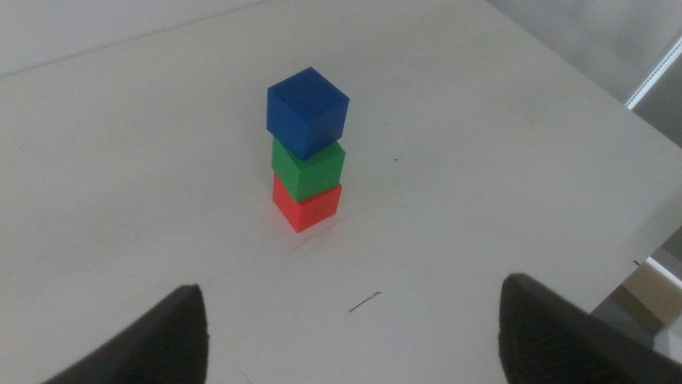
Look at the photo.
**how far left or right do the fingers have to go to be in line with the green cube at column 309, row 176
(a) left by 1.3 in
(b) right by 1.3 in**
a

**Please report the distance between the lens and the blue cube at column 306, row 101.
(a) 15.6 in
(b) 28.8 in
(c) 53.2 in
(d) 98.2 in**
a

**What forward distance along the gripper's pointing direction separates the fingertips from the green cube at column 309, row 176?
(a) 32.9 in
(b) 12.7 in
(c) 52.9 in
(d) 20.4 in**
b

**Sideways, where's the blue cube at column 306, row 101 compared to the fingertips?
(a) left by 1.3 in
(b) right by 1.3 in**
a

